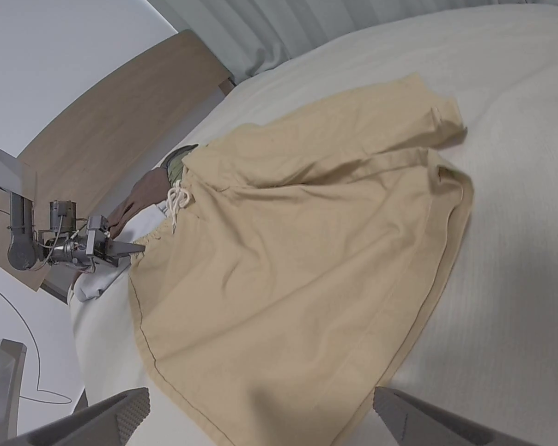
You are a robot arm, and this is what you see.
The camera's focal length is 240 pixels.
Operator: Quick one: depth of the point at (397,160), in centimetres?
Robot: 18.5 centimetres
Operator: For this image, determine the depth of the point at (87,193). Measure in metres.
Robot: 0.820 metres
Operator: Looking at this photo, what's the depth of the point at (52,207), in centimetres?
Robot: 35.4 centimetres
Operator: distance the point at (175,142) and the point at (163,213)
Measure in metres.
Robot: 0.807 metres
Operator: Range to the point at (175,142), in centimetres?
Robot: 114.3 centimetres
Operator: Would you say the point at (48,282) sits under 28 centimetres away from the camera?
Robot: no
